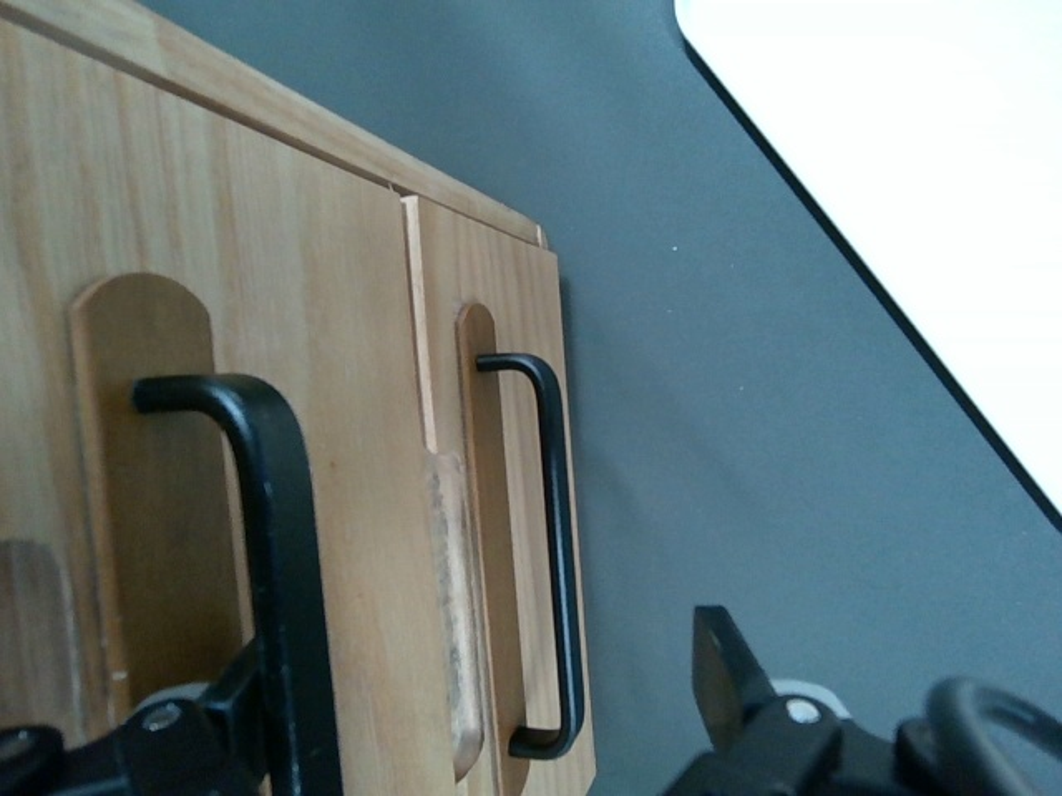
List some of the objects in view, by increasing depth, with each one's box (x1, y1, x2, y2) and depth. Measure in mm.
- wooden cabinet: [0, 0, 564, 796]; 191 mm
- white board: [675, 0, 1062, 522]; 310 mm

